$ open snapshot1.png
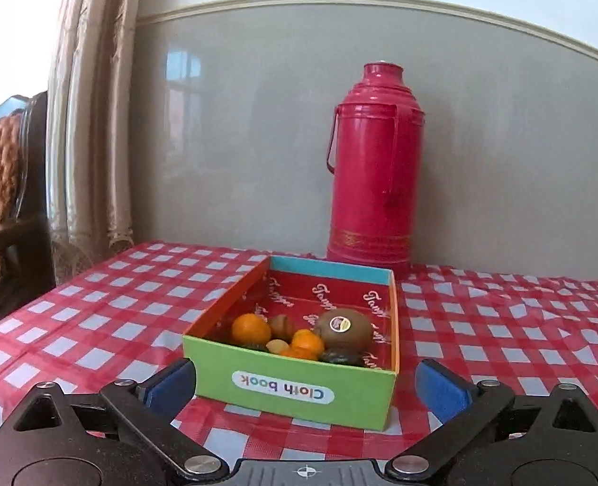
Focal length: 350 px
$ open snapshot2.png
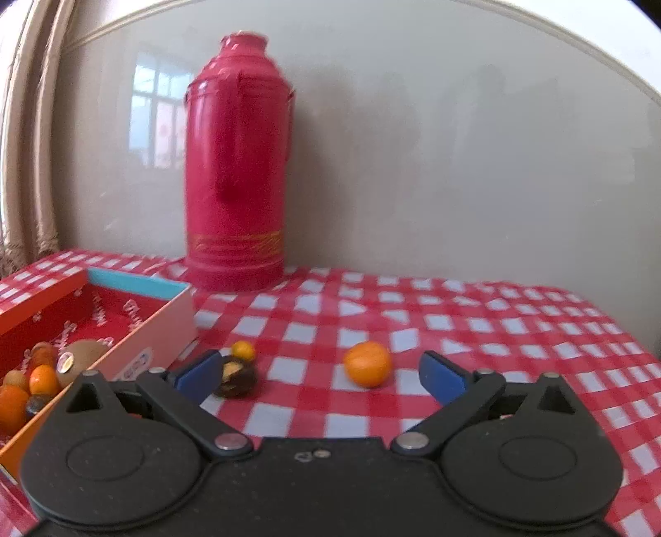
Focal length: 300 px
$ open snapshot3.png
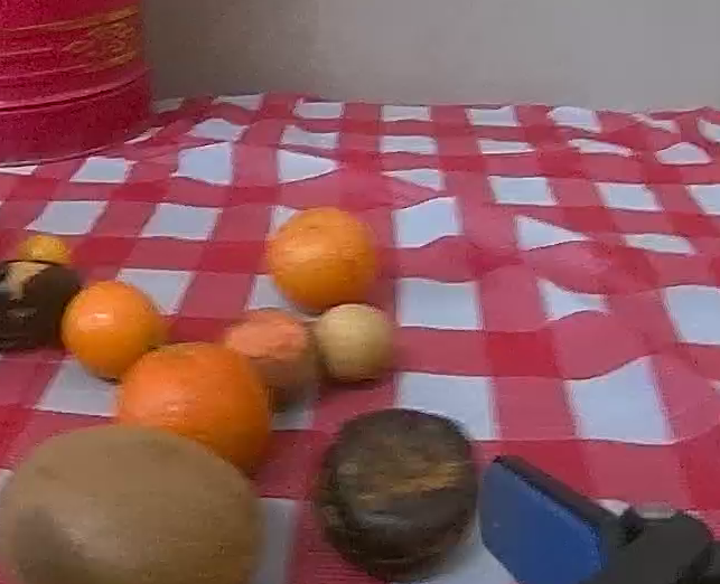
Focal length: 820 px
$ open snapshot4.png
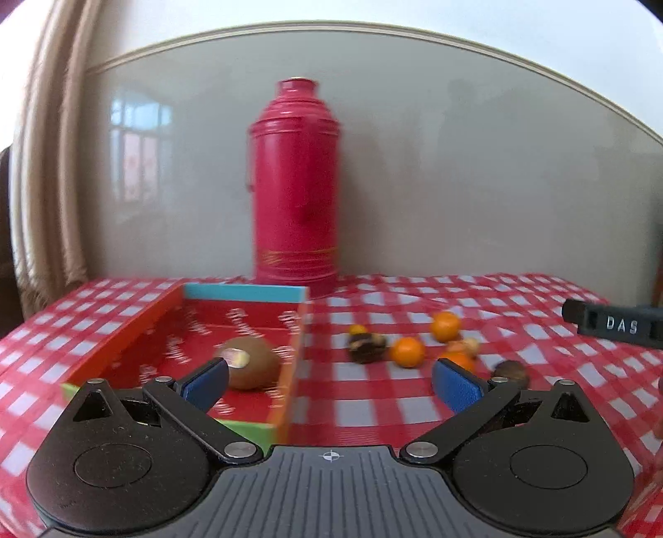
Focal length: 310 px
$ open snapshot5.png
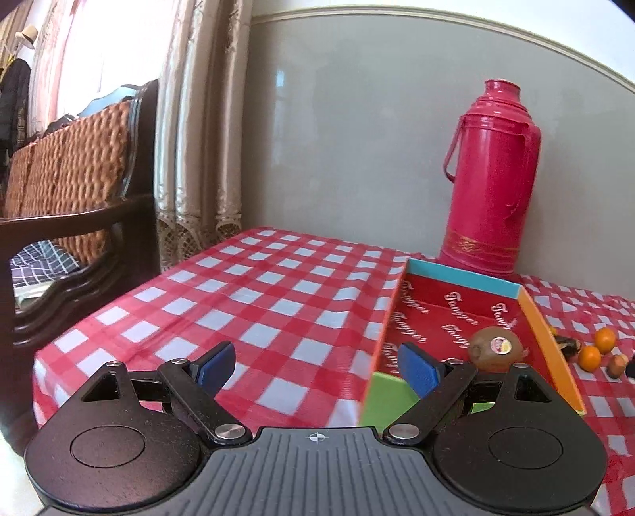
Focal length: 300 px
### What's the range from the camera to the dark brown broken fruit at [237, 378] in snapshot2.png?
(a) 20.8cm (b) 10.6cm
(a) 20.8cm

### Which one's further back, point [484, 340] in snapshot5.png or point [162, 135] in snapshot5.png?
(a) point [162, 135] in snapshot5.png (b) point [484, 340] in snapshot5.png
(a) point [162, 135] in snapshot5.png

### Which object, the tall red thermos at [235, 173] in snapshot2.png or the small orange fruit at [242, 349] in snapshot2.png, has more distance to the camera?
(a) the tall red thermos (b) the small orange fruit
(a) the tall red thermos

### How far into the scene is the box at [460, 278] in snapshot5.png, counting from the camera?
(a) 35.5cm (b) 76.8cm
(a) 35.5cm

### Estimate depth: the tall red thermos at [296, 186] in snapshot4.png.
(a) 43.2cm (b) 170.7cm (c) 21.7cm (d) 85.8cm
(a) 43.2cm

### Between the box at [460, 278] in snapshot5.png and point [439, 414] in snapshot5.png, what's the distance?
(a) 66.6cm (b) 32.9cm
(b) 32.9cm

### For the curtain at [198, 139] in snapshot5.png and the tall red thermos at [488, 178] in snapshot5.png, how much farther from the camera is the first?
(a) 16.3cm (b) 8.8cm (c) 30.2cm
(a) 16.3cm

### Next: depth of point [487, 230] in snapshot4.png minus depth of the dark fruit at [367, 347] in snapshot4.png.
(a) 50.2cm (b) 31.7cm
(b) 31.7cm

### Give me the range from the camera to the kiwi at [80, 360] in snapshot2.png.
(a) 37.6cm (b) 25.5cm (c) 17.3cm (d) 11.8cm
(c) 17.3cm

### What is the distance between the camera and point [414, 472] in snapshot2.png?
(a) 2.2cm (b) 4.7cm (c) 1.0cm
(b) 4.7cm

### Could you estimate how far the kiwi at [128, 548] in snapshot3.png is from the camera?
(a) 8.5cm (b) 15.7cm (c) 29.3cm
(b) 15.7cm

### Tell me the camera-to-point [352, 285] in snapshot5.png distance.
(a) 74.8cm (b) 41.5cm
(b) 41.5cm

